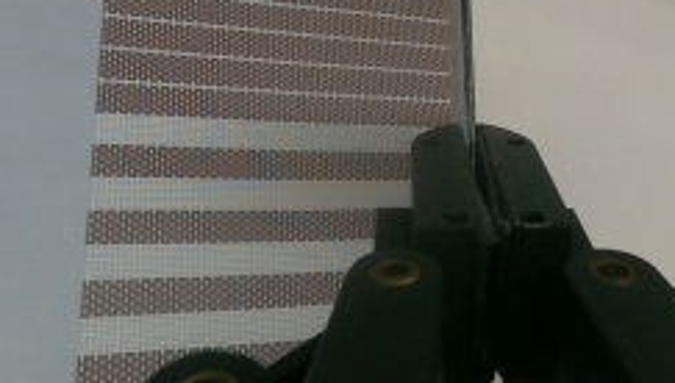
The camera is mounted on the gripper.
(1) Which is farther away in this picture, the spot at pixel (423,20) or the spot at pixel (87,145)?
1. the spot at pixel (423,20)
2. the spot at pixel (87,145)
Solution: 1
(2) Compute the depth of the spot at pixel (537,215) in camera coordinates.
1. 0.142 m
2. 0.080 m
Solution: 2
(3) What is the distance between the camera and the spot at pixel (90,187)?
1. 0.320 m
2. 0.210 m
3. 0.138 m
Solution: 2
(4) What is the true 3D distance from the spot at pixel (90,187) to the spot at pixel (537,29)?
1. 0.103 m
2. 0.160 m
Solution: 2
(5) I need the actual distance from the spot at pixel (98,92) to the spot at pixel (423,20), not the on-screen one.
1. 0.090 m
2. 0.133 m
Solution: 2
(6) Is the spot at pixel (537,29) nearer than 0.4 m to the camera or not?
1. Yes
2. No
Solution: 1
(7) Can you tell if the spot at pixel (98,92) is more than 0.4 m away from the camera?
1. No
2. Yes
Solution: 1
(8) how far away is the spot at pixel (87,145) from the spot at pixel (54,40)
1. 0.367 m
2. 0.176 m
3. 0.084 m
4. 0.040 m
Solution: 4
